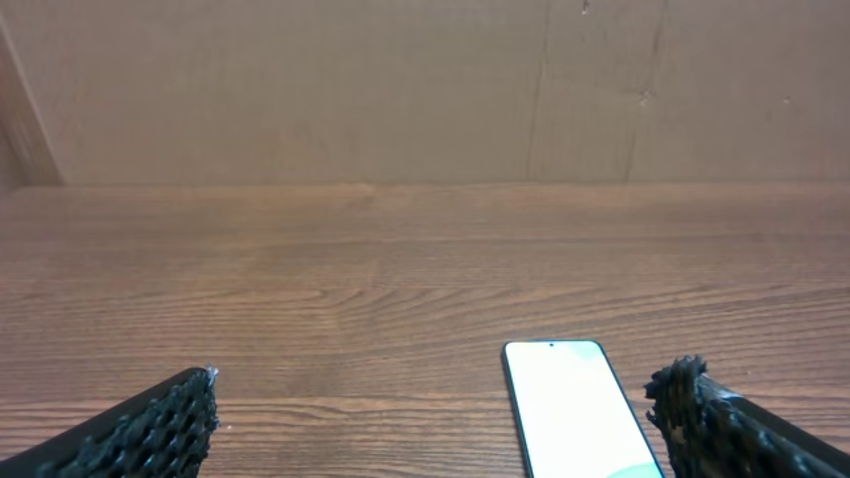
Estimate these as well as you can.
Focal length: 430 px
Where in the image do you see a phone, and how far from the camera (in cm)?
Answer:
(x=578, y=412), 28cm
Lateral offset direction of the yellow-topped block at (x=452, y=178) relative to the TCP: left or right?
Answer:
Yellow-topped block not found
